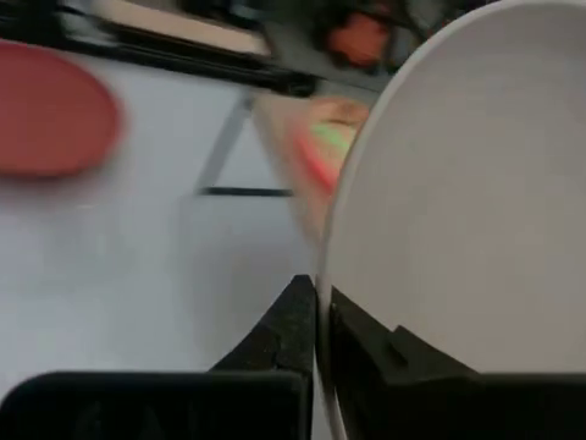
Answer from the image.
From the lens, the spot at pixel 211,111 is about fifty-four centimetres away.
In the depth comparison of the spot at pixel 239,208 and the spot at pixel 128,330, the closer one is the spot at pixel 128,330.
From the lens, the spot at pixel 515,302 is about fifteen centimetres away.
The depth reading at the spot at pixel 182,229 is forty centimetres.
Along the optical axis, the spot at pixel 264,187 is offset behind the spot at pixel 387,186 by thirty-seven centimetres.
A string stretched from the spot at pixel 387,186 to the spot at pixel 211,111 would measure forty-six centimetres.
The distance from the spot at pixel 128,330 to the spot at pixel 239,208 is nineteen centimetres.
